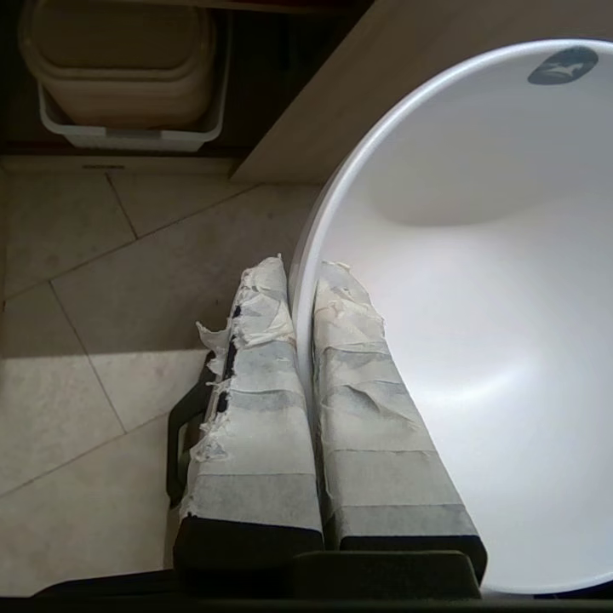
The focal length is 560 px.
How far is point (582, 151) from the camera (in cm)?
11.9
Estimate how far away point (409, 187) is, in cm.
12.4
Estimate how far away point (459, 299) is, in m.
0.14
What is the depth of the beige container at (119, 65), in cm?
68.1
